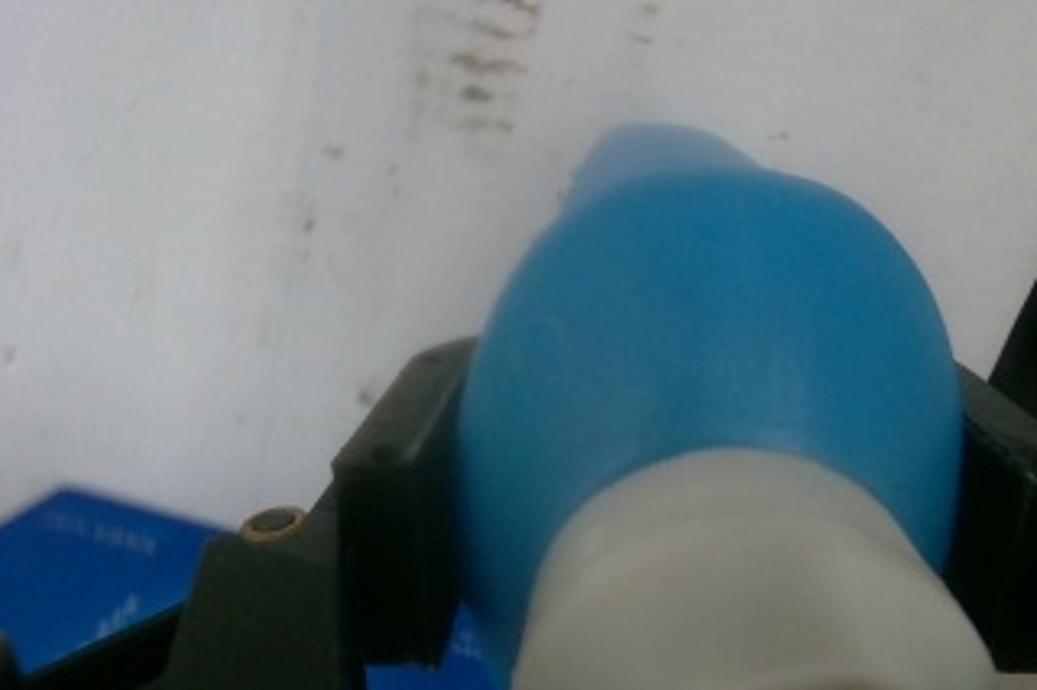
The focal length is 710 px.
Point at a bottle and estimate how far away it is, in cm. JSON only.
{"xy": [708, 416], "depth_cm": 7.1}
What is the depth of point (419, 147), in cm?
27.5
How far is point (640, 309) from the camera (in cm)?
7.6
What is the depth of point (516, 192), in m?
0.28
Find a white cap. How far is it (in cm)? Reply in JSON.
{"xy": [746, 626], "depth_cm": 4.9}
